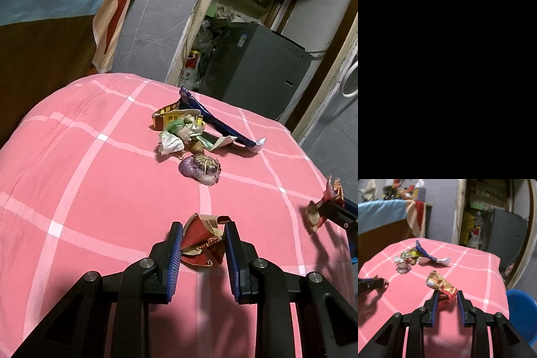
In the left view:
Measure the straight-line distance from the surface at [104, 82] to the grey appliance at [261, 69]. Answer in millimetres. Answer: ~1027mm
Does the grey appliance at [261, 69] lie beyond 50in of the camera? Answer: nope
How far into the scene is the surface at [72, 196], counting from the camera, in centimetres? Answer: ~12.1cm
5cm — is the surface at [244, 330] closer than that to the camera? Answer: nope
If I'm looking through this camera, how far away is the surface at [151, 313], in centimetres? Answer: ~8.9cm
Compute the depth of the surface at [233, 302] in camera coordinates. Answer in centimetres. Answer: ~10.5cm
